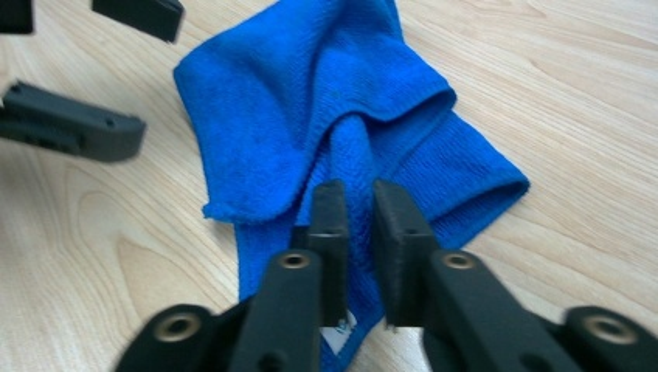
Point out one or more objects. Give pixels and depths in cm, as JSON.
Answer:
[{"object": "small white label", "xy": [337, 335], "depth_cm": 10.0}]

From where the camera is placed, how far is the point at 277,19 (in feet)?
0.606

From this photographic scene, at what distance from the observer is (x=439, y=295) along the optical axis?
63 mm

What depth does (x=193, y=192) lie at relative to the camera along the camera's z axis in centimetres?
17.2

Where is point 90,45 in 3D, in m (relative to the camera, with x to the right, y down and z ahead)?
(-0.193, -0.114, 0.271)

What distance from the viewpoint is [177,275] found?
14.7 cm

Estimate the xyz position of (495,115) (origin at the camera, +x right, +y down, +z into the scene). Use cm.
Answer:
(8.9, -3.7, 17.9)

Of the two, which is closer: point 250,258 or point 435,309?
point 435,309

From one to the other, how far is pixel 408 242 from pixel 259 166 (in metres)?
0.103

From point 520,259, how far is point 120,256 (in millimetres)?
175

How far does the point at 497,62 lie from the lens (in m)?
0.203

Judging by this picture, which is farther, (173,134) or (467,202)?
(173,134)

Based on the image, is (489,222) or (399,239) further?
(489,222)

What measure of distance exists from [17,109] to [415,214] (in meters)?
0.126

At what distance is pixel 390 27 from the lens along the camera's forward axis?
18.4 cm

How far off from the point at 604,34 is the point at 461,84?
0.099 metres

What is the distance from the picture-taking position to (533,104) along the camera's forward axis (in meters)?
0.181

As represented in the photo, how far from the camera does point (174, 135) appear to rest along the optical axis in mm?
199
